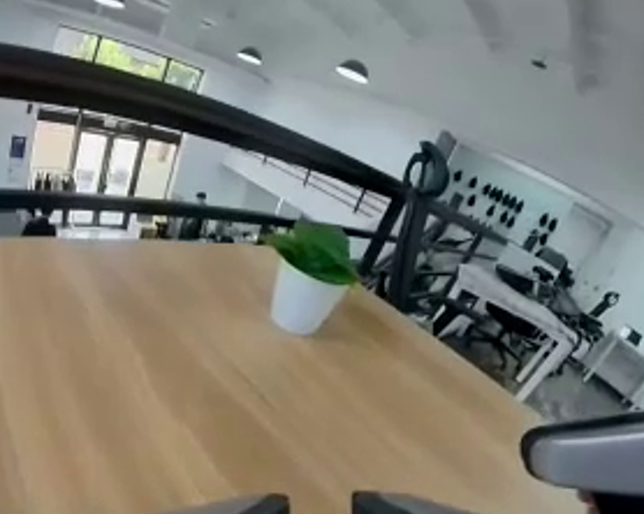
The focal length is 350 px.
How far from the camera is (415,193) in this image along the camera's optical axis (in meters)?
1.010

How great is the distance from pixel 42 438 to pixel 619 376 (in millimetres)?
5908

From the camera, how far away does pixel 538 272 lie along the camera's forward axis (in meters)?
2.094

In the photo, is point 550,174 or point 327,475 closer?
point 327,475

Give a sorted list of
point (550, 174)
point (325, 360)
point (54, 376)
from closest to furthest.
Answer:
point (54, 376), point (325, 360), point (550, 174)

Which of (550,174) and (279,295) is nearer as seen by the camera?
(279,295)

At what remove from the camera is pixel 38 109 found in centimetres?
528.3

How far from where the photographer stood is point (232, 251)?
711 mm

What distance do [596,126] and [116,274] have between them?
20.321 feet

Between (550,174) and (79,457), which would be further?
(550,174)

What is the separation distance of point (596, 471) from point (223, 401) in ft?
1.019

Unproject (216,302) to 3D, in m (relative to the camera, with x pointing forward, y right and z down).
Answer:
(0.500, -0.156, 0.064)

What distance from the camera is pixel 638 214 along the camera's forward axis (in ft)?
13.304

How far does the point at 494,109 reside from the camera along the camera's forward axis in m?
5.284

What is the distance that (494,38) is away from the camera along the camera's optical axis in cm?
472.2

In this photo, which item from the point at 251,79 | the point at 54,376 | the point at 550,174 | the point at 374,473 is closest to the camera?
the point at 54,376

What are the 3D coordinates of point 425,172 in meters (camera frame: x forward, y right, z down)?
(1.067, 0.314, -0.266)

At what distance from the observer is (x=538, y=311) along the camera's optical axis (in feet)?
6.069

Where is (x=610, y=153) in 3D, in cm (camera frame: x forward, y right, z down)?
(431.0, 415.8, -167.9)

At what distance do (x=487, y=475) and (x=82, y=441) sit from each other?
1.476 feet

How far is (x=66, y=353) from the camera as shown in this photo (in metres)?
0.288

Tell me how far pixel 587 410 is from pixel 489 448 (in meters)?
3.751

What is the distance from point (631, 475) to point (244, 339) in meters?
0.414
